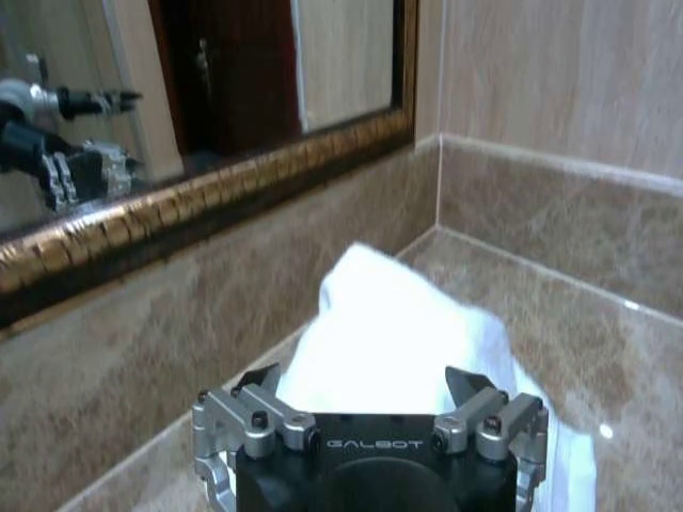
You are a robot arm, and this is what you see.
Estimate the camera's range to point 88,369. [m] The camera is 0.26 meters from point 88,369.
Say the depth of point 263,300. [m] Depth: 0.37 meters.
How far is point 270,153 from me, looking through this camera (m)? Approximately 0.34 meters.
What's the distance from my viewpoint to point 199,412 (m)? I'd say 0.15 meters.
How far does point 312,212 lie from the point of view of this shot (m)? Roughly 0.39 meters from the viewpoint.
